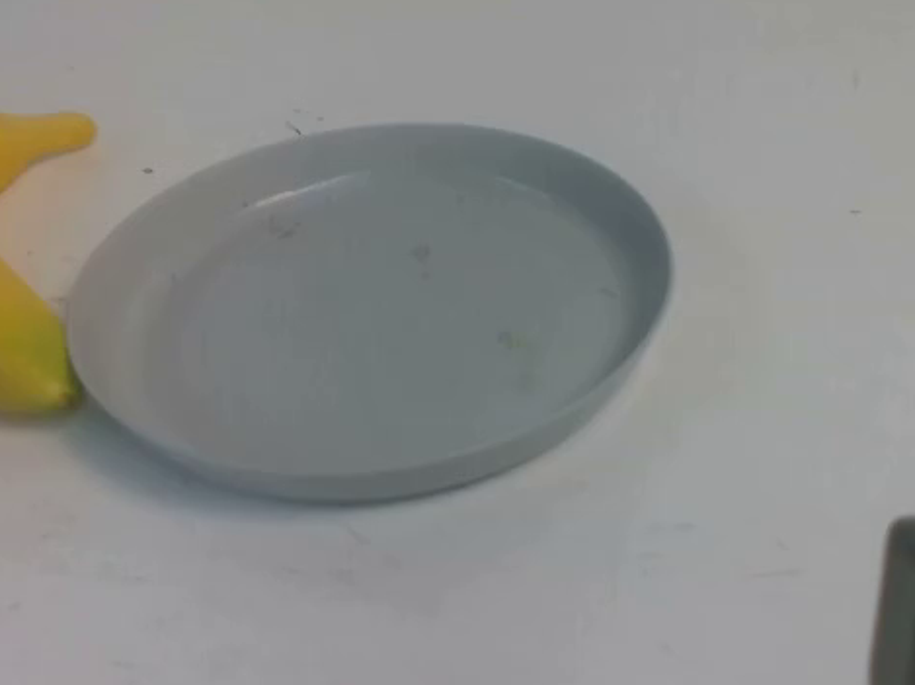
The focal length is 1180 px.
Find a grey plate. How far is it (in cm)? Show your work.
Pixel: (373, 305)
Opposite edges: (73, 364), (671, 264)
Size in the image = √((671 − 73)² + (364 − 264)²) = 606 px
Real size ≈ 19.3 cm
Depth = focal length × real size ÷ size in the image = 1180 × 19.3 ÷ 606 = 37.6 cm
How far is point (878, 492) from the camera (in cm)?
33.2
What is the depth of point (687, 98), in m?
0.513
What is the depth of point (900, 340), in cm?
38.3
